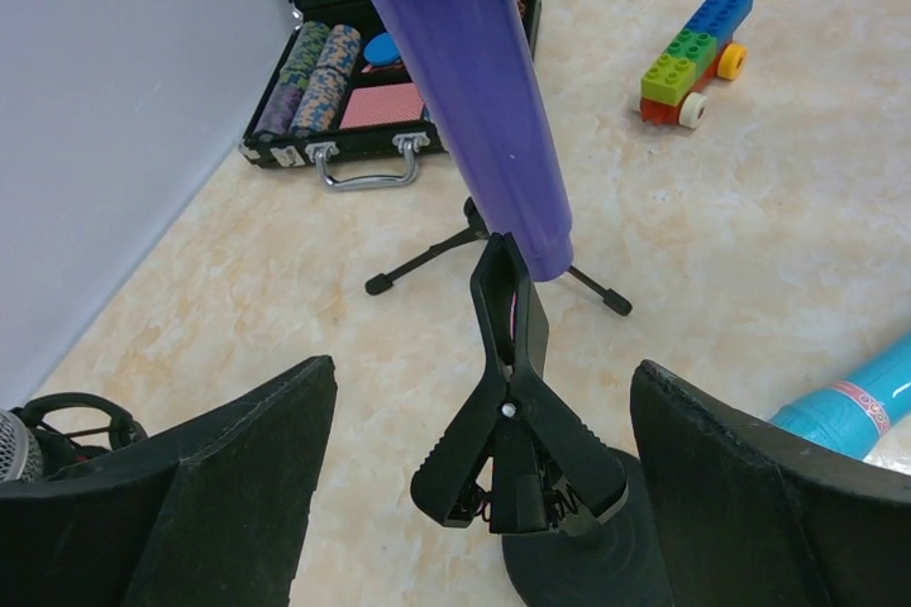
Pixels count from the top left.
Do we move right or left to line up with the multicoloured block train?
Right

How much left-right adjustment before the fingers are lined up with the round-base stand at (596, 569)? Write numbers in words.
Right: seventy millimetres

800 millimetres forward along the gripper axis — would that still leave it short of the multicoloured block train? Return a boolean.
False

How far in front of the end effector tip, along its axis, is the round-base stand? Write numbers in words.
Five millimetres

